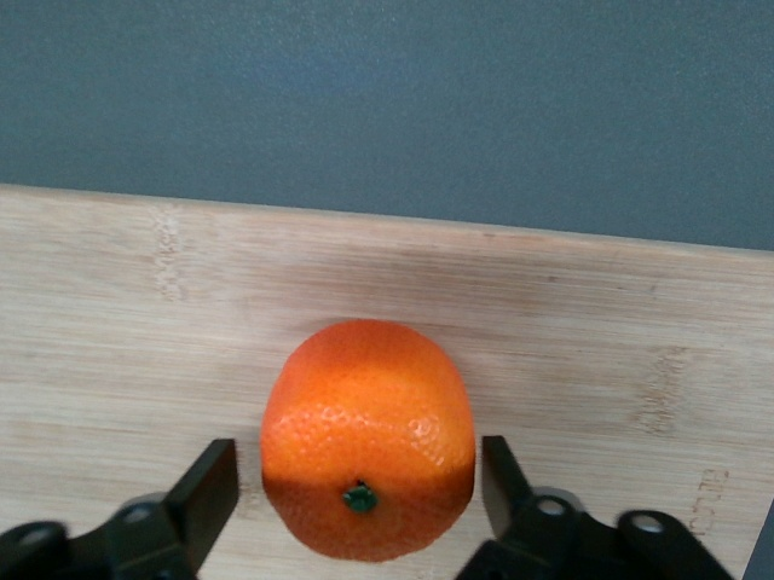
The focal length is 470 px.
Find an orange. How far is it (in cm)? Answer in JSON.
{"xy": [369, 438], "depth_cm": 12.1}
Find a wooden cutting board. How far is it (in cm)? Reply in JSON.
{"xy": [617, 355], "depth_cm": 17.0}
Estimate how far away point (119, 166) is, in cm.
16.8
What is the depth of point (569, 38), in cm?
15.3
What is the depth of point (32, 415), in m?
0.185
